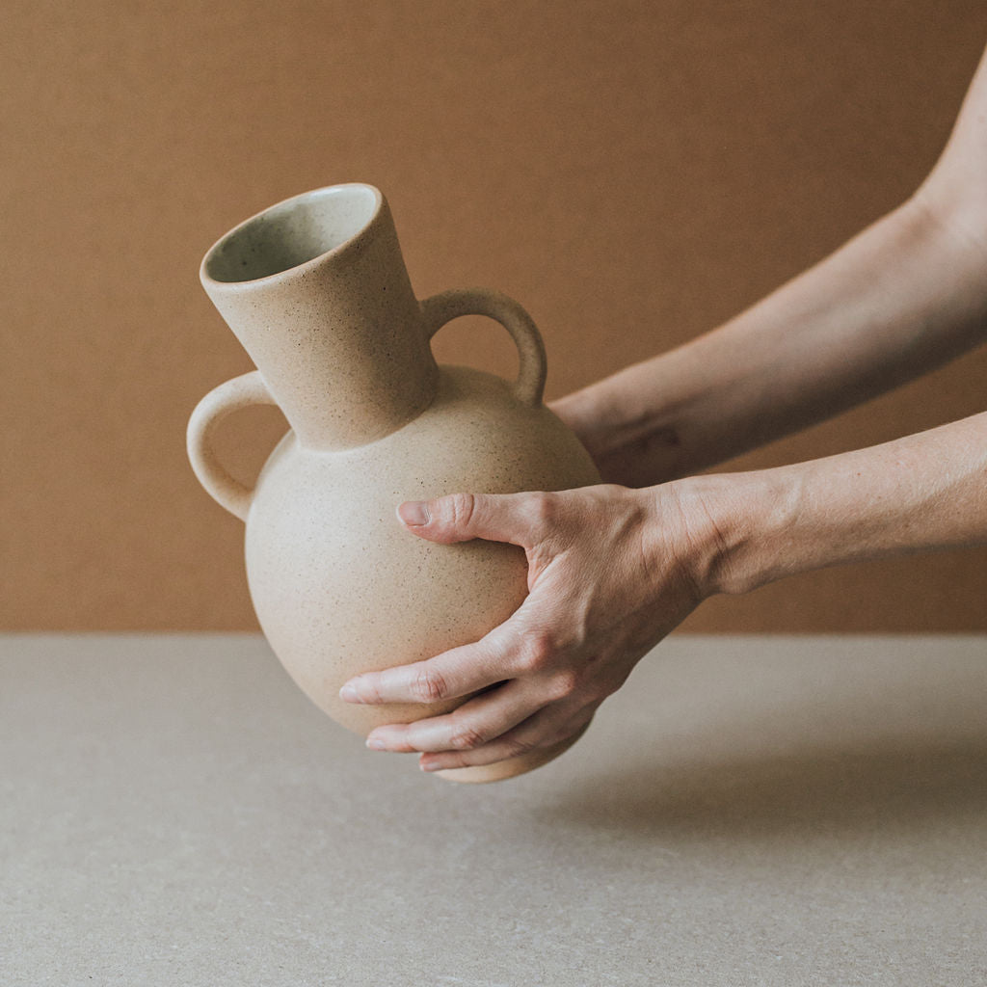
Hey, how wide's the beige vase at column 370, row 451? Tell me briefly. The beige vase at column 370, row 451 measures 16.2 centimetres across.
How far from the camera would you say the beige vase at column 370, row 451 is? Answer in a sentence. The beige vase at column 370, row 451 is at a depth of 76.9 centimetres.
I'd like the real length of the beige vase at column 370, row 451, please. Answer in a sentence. In the real world, the longest dimension of the beige vase at column 370, row 451 is about 27.0 centimetres.
